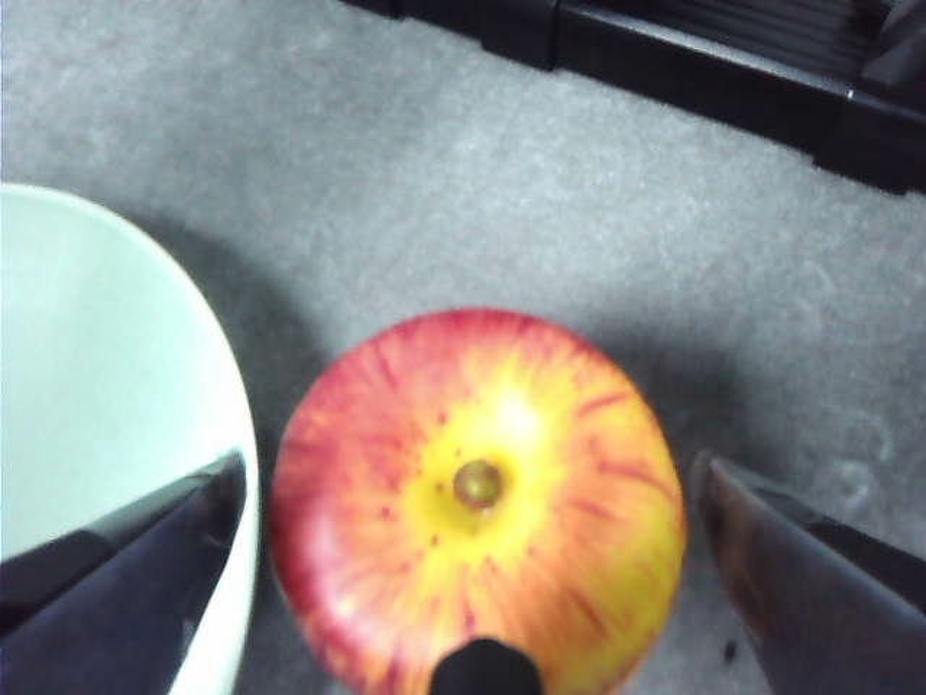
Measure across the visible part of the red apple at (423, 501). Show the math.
True size ≈ 6.3 cm
Endpoints: (272, 501), (682, 501)
Size in the image = 682 - 272 = 410 px
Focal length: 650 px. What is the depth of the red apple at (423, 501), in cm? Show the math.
Depth = focal length · true size / size in the image = 650 · 6.3 / 410 = 10.0 cm
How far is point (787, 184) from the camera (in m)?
0.17
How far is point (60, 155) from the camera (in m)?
0.22
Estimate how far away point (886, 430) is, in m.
0.15
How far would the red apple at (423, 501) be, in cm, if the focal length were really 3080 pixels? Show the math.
Depth = focal length · true size / size in the image = 3080 · 6.3 / 410 = 47.3 cm
